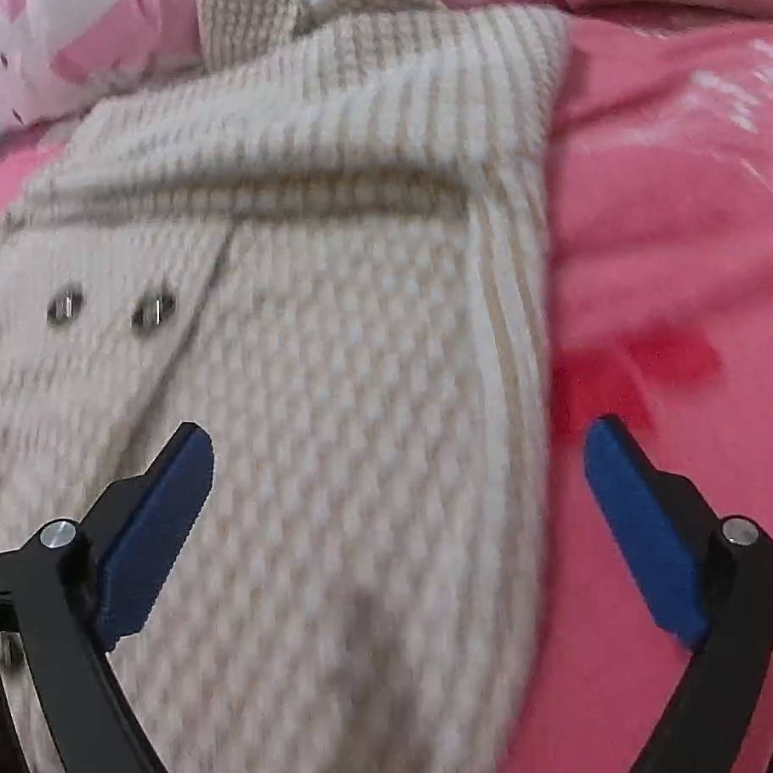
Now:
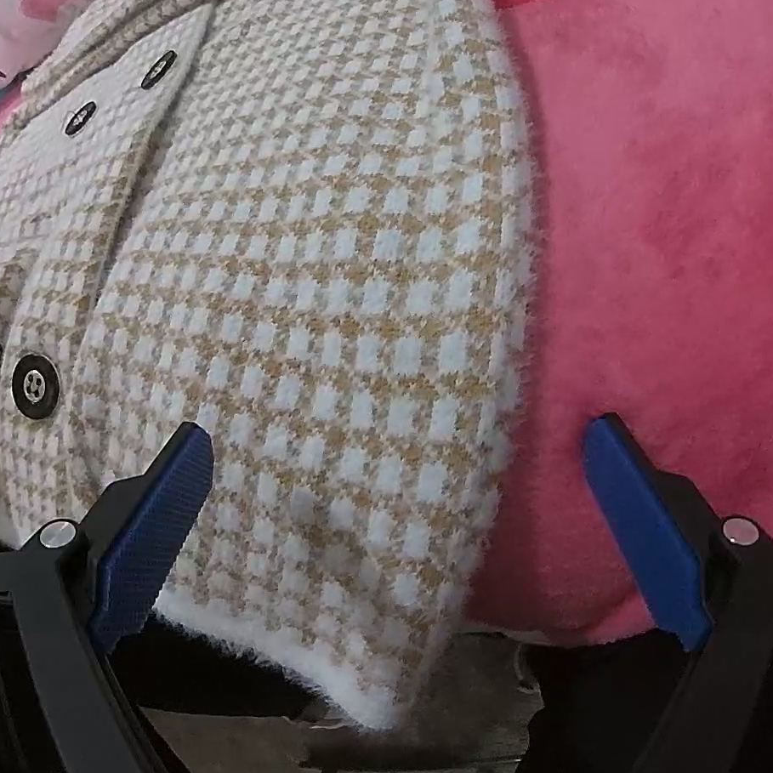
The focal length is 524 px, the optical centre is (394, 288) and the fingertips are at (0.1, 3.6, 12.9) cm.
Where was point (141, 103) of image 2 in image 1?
[128, 355]
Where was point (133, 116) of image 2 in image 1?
[119, 367]
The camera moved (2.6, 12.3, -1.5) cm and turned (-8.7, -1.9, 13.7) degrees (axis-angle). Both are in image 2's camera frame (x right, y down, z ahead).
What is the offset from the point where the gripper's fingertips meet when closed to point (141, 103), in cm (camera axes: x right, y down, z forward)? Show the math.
Same point in image 1: (128, 355)
Lens distortion: too large to triangulate
Estimated depth ≈ 24.1 cm
Right of the camera ≈ -13.3 cm
Down from the camera ≈ -9.8 cm
Offset = (right, down, depth) - fingertips = (-13.3, -9.8, 24.1) - (0.1, 3.6, 12.9) = (-13.4, -13.4, 11.2) cm
Would the fingertips close on that exact spot? no
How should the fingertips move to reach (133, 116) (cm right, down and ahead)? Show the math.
Same point in image 1: (119, 367)
Lens distortion: too large to triangulate
Estimated depth ≈ 23.4 cm
Right of the camera ≈ -13.3 cm
Down from the camera ≈ -8.8 cm
Offset = (right, down, depth) - fingertips = (-13.3, -8.8, 23.4) - (0.1, 3.6, 12.9) = (-13.4, -12.4, 10.5) cm
Would the fingertips close on that exact spot? no
